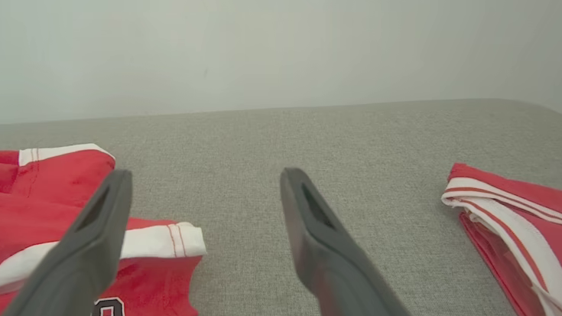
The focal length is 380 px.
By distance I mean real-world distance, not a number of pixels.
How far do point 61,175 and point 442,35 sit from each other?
0.54 meters

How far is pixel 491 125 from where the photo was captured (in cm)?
43.6

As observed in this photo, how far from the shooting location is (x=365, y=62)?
596 millimetres

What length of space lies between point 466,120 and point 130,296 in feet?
1.28

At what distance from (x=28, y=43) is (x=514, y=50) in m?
0.75

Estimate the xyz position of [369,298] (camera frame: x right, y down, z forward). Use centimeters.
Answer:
(1.6, 2.5, 7.2)

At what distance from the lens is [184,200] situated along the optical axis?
308mm

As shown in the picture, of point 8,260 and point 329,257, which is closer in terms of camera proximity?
point 329,257

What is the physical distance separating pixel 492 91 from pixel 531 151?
274mm

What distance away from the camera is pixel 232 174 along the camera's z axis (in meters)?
0.34

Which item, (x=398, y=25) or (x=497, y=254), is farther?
(x=398, y=25)

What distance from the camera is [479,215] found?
0.887 ft

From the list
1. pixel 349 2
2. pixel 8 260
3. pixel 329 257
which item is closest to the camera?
pixel 329 257

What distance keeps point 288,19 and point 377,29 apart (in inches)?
5.13

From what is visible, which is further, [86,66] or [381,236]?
[86,66]

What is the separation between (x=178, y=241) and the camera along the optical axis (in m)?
0.19

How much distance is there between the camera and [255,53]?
0.58 m

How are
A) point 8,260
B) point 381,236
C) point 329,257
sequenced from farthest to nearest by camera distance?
point 381,236 → point 8,260 → point 329,257

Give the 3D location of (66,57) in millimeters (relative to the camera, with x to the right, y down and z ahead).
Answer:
(-349, -164, 560)

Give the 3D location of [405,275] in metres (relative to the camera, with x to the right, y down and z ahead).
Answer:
(0.078, 0.074, 0.258)

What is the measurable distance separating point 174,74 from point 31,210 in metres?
0.42

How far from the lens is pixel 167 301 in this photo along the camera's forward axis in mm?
219

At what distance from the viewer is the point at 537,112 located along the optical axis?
0.48 meters
